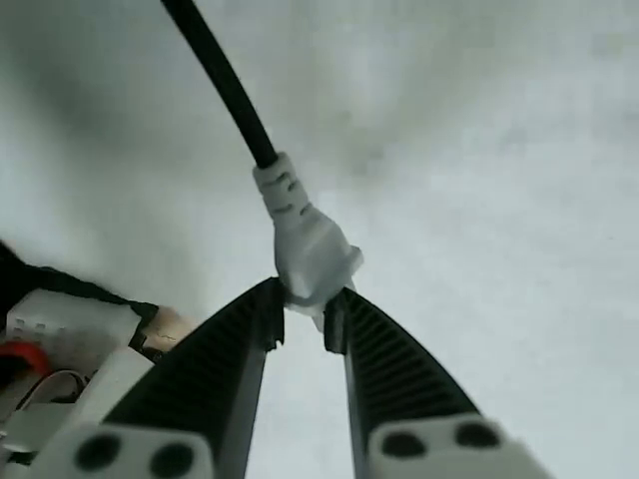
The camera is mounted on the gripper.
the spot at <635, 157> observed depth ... 11 centimeters
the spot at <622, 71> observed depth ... 10 centimeters
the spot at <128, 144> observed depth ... 14 centimeters
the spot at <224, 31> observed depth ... 12 centimeters
